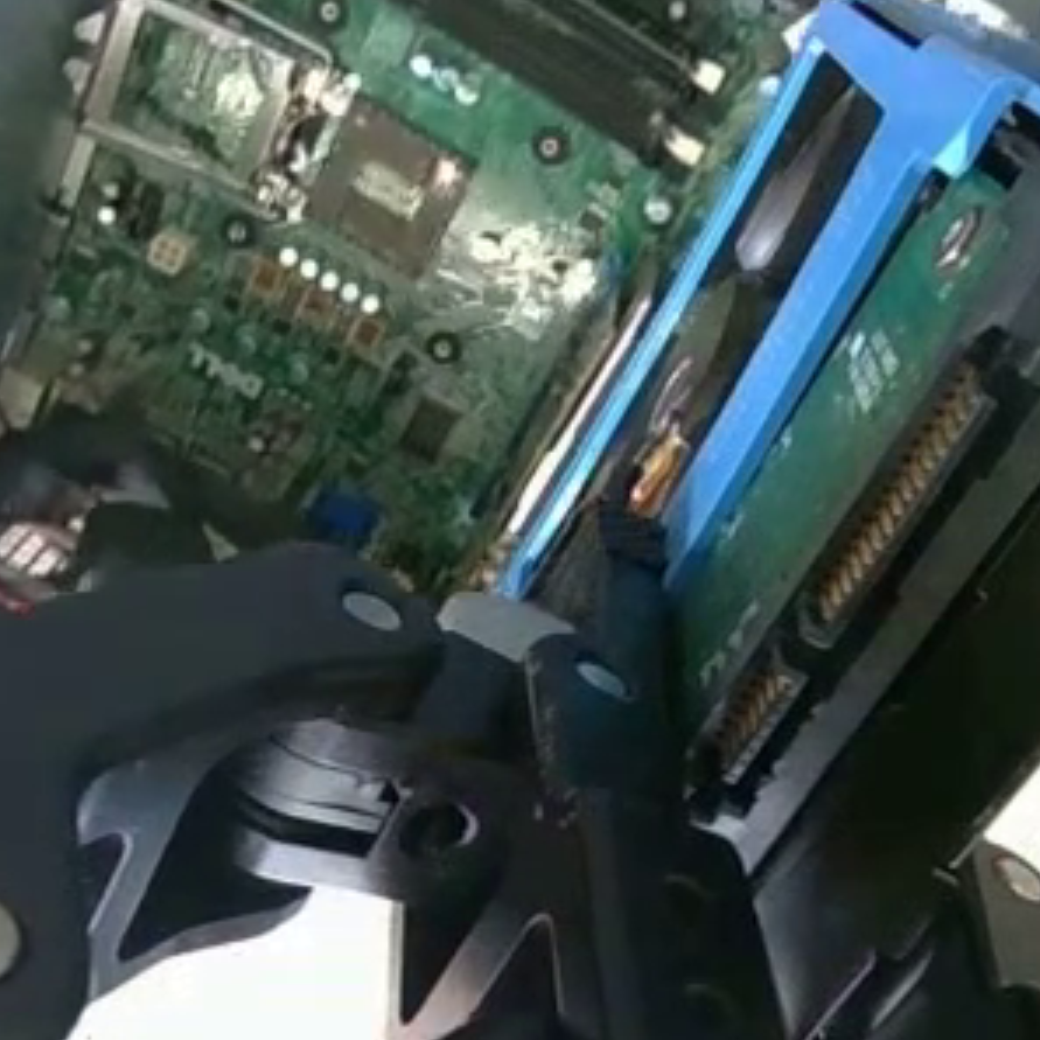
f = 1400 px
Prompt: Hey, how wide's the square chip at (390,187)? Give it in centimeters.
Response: 4.1

